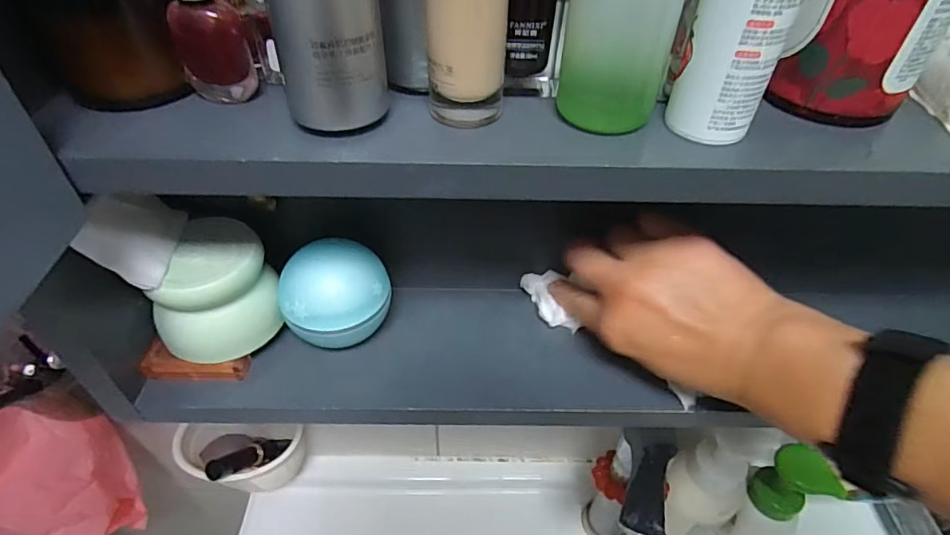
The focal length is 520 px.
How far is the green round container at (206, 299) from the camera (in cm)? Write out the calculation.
Opposite edges: (214, 217), (214, 364)
Actual size ≈ 9.0 cm
Size in pixels = 364 − 217 = 147 px
Depth = focal length × actual size / size in pixels = 520 × 9.0 / 147 = 31.8 cm
